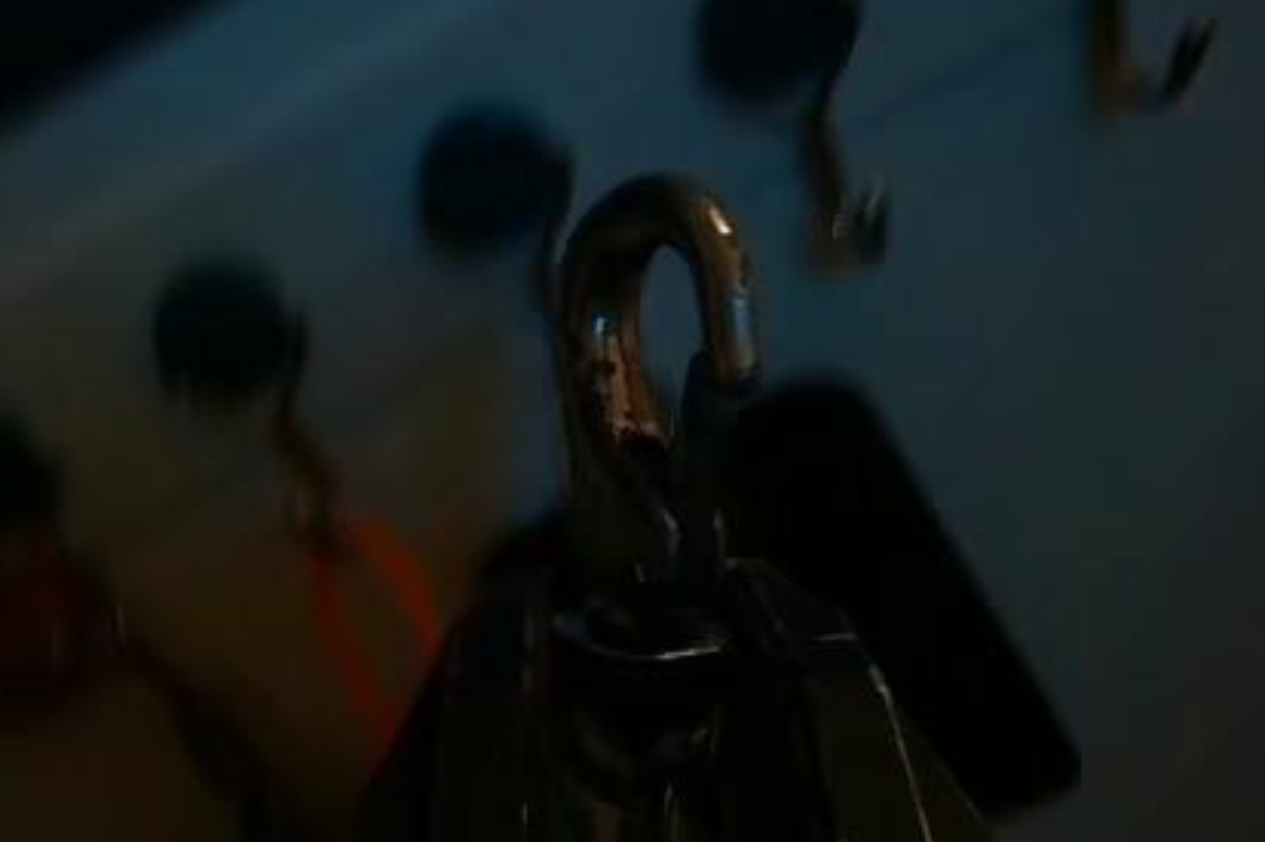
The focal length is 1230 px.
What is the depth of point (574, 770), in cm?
10.4
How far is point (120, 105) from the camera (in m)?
0.155
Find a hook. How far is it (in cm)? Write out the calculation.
Location: (641, 497)
Endpoints: (658, 176), (658, 586)
Span in the image = 586 - 176 = 410 px
Actual span: about 3.4 cm
Depth = focal length * actual span / span in the image = 1230 * 3.4 / 410 = 10.2 cm
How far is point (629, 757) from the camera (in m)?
0.102
